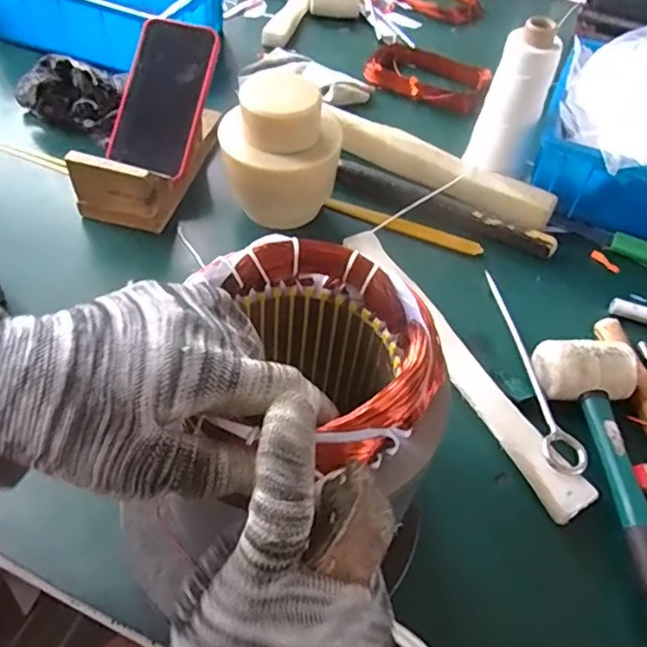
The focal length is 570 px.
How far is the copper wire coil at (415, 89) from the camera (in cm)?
77.8
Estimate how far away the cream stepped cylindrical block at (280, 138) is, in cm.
52.6
